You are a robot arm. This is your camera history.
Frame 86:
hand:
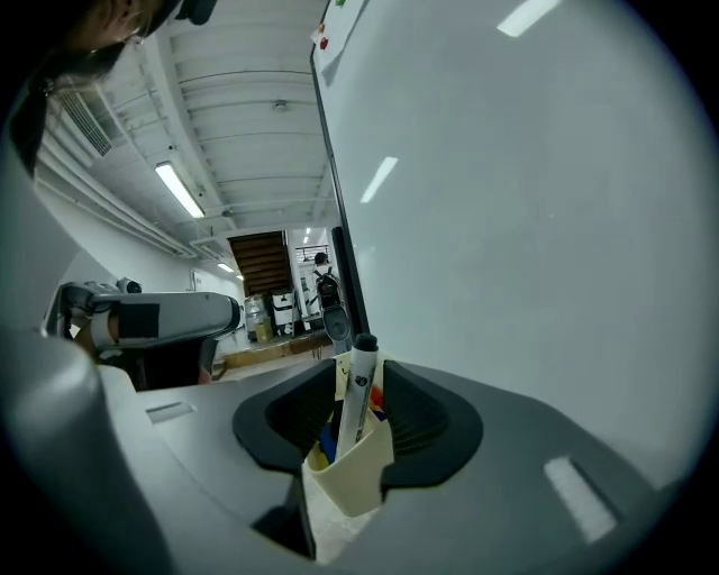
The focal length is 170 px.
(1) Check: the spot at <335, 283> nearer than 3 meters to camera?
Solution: yes
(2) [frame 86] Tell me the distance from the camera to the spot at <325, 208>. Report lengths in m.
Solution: 3.10
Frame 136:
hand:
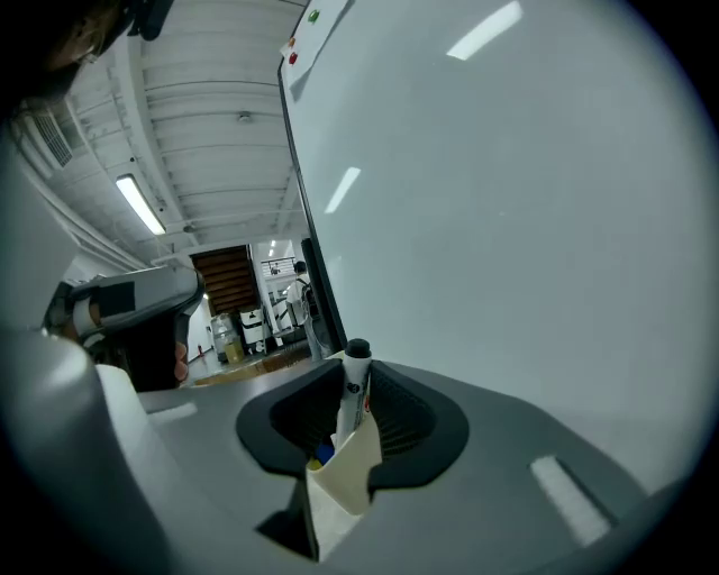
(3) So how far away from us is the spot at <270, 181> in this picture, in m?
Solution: 1.96
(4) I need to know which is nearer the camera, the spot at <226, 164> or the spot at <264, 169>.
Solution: spot at <226, 164>
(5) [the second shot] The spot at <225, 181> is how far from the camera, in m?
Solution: 1.59
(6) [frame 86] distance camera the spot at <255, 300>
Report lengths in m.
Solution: 3.57
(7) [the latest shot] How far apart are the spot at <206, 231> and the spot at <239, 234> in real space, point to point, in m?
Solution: 0.64
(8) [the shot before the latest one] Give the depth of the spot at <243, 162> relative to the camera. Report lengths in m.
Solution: 1.54
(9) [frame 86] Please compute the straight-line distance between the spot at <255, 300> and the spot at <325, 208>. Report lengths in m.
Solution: 2.61
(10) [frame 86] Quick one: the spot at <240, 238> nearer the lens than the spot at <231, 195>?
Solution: no
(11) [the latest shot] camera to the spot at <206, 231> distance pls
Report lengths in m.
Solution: 2.30
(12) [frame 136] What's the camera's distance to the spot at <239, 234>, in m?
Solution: 2.82
